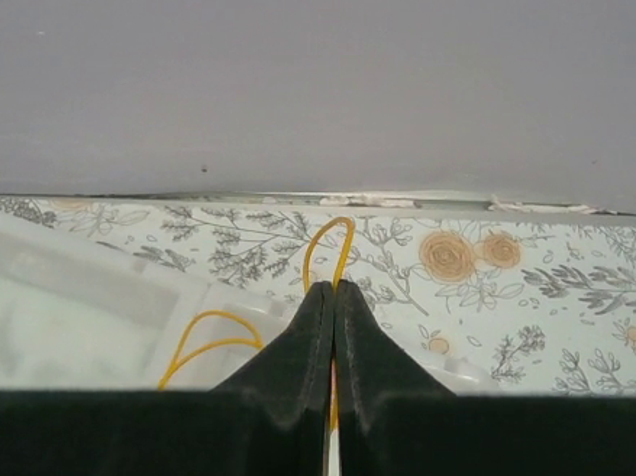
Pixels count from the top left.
* **the point at [484, 303] depth:** 15 inches.
* **line length the point at [583, 224] to the point at [239, 128]:** 10 inches.
* **deeper object, the point at [157, 444] vs the point at [600, 226]:** The point at [600, 226].
* **nearest to cam (the point at [239, 128]|the point at [571, 51]):** The point at [571, 51].
* **the point at [583, 224] observed depth:** 17 inches.
* **distance camera to the point at [131, 217]:** 15 inches.
